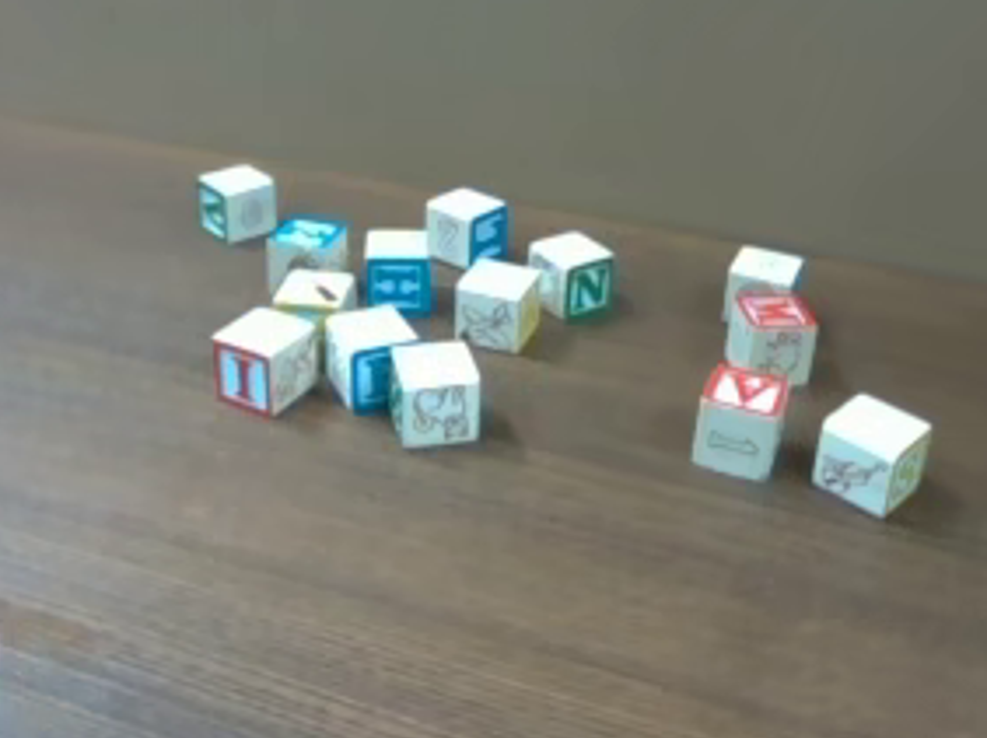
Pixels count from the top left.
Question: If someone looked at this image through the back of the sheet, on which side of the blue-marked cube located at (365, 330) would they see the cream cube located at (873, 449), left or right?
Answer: left

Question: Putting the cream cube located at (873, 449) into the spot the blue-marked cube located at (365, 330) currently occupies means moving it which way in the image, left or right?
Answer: left

